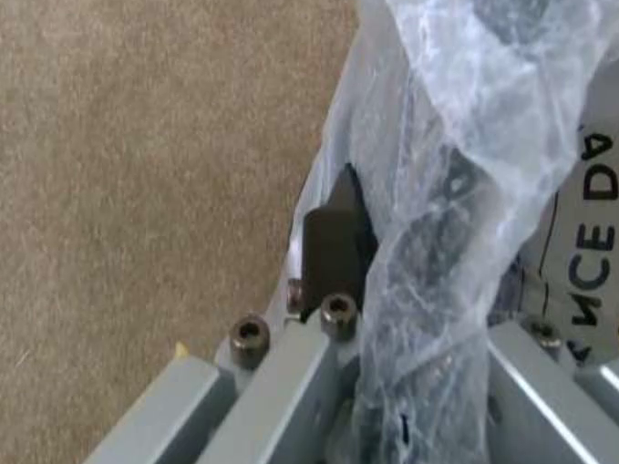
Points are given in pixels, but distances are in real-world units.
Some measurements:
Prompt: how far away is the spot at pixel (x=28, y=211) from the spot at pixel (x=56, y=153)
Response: 0.046 meters

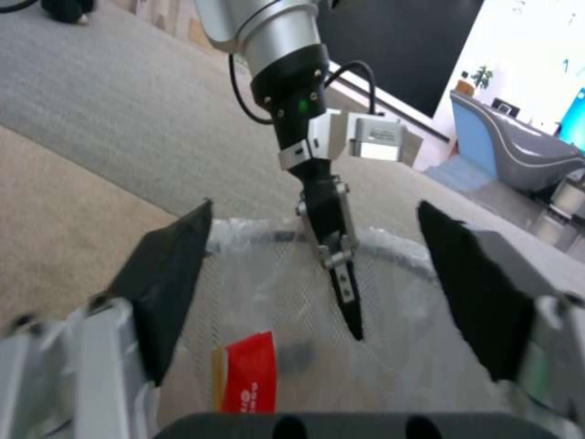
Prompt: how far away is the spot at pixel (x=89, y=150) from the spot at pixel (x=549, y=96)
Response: 5.927 meters

